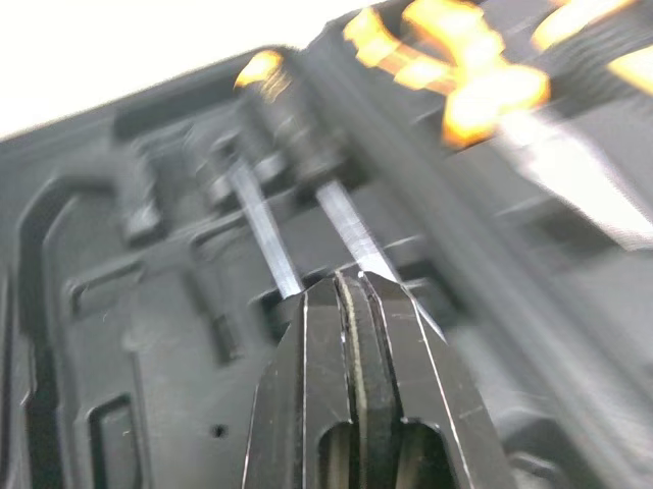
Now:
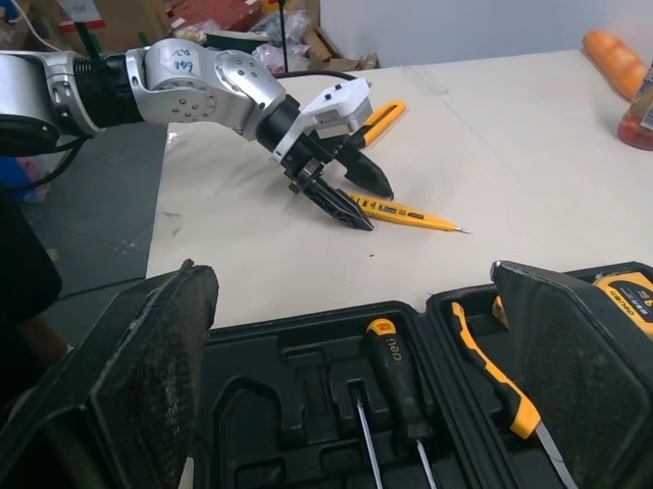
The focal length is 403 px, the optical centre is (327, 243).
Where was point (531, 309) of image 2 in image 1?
on the gripper
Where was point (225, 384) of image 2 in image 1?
[41, 193]
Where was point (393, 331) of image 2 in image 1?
[272, 70]
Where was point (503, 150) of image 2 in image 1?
out of view
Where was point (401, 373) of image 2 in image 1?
[288, 108]
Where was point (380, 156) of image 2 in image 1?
out of view
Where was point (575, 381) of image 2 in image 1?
on the gripper
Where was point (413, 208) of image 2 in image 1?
out of view
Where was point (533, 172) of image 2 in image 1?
out of view
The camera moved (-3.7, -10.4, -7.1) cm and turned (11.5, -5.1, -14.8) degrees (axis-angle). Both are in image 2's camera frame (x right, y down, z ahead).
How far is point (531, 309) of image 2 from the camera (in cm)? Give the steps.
In image 1: it moves with the camera, so can't triangulate
Depth: about 8.3 cm
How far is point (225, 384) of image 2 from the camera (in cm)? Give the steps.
In image 1: (41, 193)
Lens distortion: small
Without the rotation = (41, 193) rotated by (-11.5, 5.1, 14.8) degrees = (107, 212)
Parallax in y = 212 - 384 = -172 px
Pixels from centre = 212 - 243 = -31 px
Depth = (focal length * move down - pixels from centre * move ahead) / parallax = (403 * (-10.4) - (-31) * (-7.1)) / (-172) = (-4191.2 - 220.1) / (-172) = -4411.3 / (-172) = 25.6 cm
